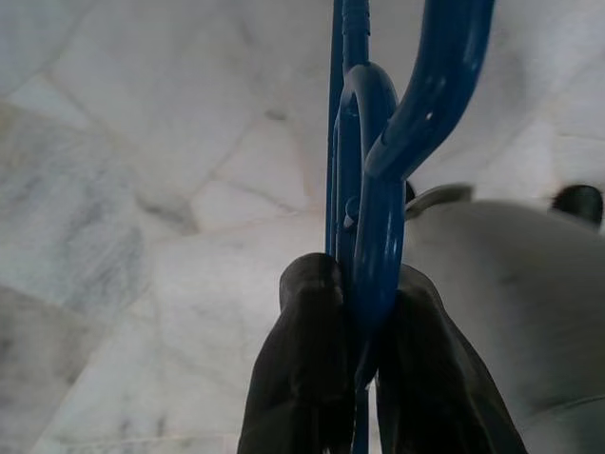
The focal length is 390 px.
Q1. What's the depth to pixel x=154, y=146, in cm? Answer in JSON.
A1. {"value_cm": 63.8}

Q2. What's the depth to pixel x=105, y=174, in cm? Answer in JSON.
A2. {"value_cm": 66.2}

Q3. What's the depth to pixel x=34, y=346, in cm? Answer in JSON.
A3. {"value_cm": 76.6}

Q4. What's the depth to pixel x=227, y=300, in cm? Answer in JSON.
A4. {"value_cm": 67.4}

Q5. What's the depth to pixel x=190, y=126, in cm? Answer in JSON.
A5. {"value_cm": 62.3}

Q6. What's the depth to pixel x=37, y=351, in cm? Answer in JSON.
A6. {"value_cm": 76.7}

